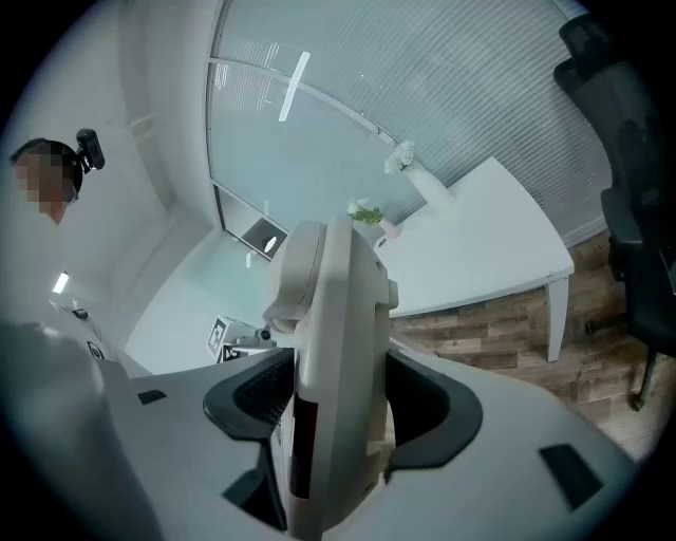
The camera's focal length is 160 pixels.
Operator: Which of pixel (x=194, y=227) and pixel (x=305, y=181) is at the front, depth-wise?
Robot: pixel (x=305, y=181)
Operator: Is pixel (x=281, y=127) nearer than 0.43m to the camera or not?
Robot: no
Operator: what is distance of pixel (x=213, y=200) to the camera
Robot: 1.455m
Operator: How far into the scene is pixel (x=314, y=353), counting from the camera?
Robot: 0.076m
Operator: Which one is more in the foreground, pixel (x=368, y=140) or pixel (x=436, y=138)?
Robot: pixel (x=436, y=138)
